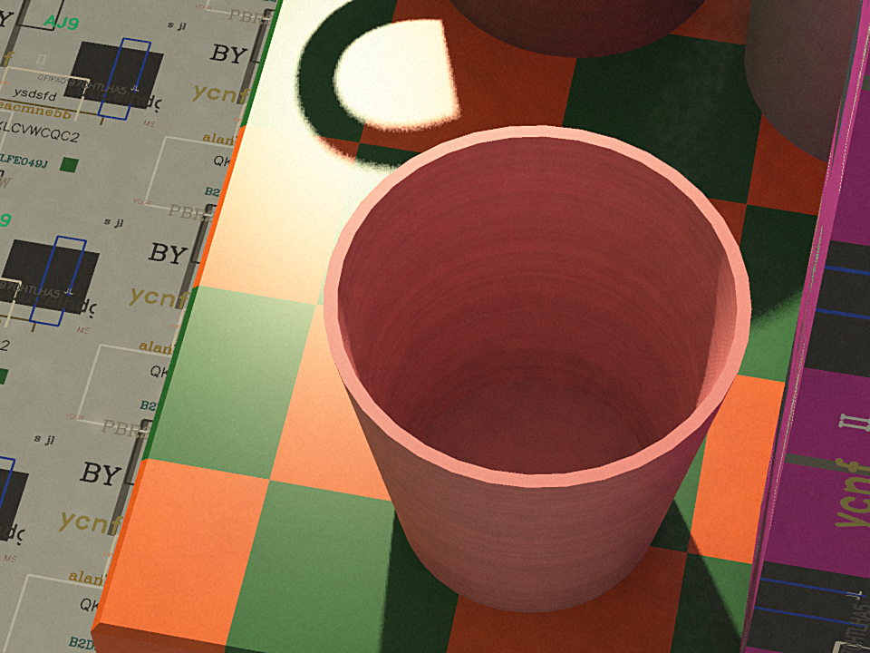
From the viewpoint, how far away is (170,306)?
1695 mm

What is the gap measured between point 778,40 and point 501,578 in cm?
16.3

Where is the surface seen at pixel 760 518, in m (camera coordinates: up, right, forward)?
(-0.044, 0.076, 0.616)

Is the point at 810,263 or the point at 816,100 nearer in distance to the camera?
the point at 810,263

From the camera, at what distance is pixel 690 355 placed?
60.3cm

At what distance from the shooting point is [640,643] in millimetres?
621

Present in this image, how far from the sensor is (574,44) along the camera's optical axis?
2.317ft

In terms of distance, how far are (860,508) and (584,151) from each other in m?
0.12

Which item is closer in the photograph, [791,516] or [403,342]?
[791,516]

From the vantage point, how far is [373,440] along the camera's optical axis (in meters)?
0.57

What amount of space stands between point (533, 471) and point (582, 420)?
0.02 metres

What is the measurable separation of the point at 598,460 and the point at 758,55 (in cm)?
12.1

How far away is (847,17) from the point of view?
2.107 feet

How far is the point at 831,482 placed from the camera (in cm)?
50.0

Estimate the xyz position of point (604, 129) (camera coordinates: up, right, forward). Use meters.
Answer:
(0.052, 0.045, 0.699)

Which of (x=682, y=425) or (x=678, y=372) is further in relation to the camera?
(x=678, y=372)

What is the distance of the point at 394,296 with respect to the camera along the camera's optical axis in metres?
0.61

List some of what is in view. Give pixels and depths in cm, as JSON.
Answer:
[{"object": "cup", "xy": [535, 354], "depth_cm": 64.6}]
